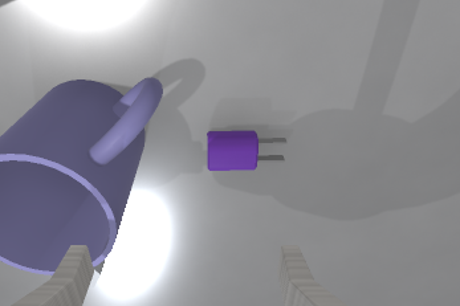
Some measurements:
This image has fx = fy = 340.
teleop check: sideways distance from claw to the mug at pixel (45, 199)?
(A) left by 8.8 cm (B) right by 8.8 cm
(A)
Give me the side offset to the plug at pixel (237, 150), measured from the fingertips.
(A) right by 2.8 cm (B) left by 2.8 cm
(A)
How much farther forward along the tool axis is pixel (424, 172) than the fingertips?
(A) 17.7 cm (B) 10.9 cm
(B)
